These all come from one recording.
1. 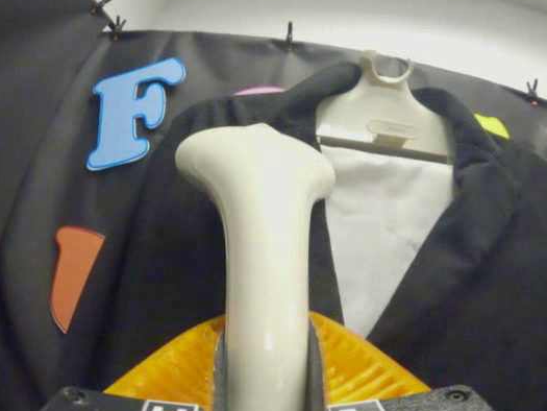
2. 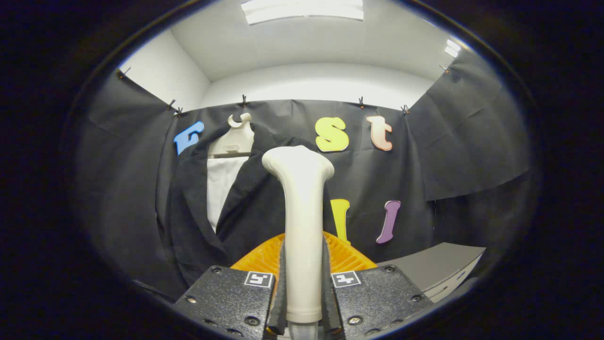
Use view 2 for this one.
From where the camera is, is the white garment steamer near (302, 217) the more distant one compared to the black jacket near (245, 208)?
No.

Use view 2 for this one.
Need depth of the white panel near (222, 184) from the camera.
Judging by eye, the white panel near (222, 184) is 29.2cm from the camera.

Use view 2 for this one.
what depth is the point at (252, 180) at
Judging by eye, the point at (252, 180) is 28.9cm from the camera.

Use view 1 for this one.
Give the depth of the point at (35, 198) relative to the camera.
Judging by eye, the point at (35, 198) is 60.2cm from the camera.

